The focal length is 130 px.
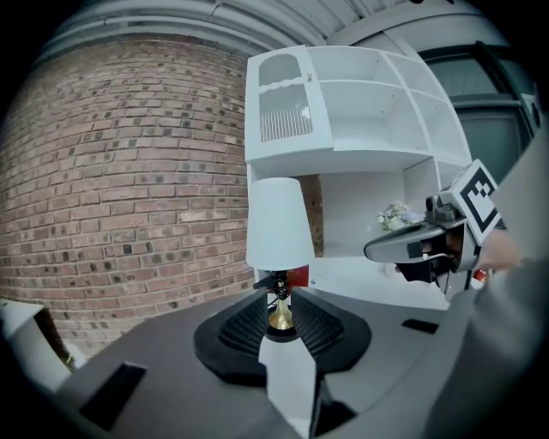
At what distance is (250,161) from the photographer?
42.2 centimetres

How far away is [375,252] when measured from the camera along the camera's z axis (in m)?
0.149

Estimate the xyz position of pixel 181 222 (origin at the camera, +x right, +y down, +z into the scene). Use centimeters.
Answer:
(-42.0, 0.6, 49.9)

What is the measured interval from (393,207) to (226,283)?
0.893 metres

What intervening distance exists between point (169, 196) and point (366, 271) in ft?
3.198

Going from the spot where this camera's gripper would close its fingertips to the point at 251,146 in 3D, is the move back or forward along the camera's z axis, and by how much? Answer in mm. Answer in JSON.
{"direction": "forward", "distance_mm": 300}

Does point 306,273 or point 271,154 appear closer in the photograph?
point 271,154

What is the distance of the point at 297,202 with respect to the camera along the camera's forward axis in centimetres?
24.9

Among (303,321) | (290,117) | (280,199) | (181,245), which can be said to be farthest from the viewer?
(181,245)

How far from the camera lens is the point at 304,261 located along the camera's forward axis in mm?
240

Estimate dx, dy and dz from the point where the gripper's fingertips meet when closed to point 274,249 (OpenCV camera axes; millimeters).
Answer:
(-10, -3, 114)

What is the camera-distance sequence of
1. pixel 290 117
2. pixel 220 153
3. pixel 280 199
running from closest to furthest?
pixel 280 199 → pixel 290 117 → pixel 220 153

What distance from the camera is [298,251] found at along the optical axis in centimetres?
23.5

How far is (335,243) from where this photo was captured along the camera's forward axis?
1067 mm

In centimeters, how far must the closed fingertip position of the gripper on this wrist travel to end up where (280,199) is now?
15.4

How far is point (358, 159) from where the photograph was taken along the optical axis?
0.405 metres

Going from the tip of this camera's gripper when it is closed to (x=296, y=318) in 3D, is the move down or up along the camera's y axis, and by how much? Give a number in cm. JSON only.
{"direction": "down", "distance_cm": 2.9}

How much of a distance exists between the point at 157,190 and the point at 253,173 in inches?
16.85

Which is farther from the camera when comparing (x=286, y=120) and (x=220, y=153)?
(x=220, y=153)

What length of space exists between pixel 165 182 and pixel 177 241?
0.267m

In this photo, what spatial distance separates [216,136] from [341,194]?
98.0 cm

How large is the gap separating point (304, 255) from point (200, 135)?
0.717 metres

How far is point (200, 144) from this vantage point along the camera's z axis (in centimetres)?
53.1

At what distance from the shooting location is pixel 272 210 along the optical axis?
0.756 ft

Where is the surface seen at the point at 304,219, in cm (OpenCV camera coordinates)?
(5.6, -0.2, 25.7)

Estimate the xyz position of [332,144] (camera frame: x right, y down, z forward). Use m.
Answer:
(0.170, -0.233, 0.341)

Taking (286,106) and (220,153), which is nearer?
(286,106)
